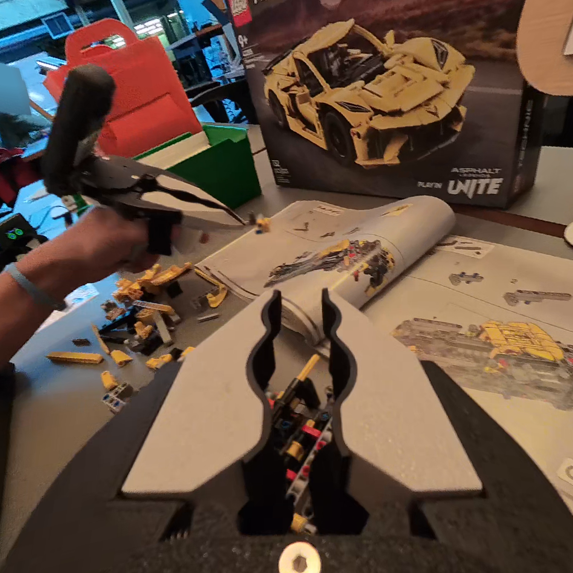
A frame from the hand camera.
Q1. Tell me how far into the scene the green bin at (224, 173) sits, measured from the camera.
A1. It's roughly 582mm from the lens.

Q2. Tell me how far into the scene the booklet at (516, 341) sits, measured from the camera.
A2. It's roughly 227mm from the lens.

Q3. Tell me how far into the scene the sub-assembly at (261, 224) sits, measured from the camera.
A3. It's roughly 383mm from the lens.

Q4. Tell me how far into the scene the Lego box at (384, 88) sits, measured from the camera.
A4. It's roughly 395mm from the lens.

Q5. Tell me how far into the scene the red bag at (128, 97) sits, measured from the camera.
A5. It's roughly 985mm from the lens.

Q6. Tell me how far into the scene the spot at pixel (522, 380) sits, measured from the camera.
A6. It's roughly 204mm from the lens.

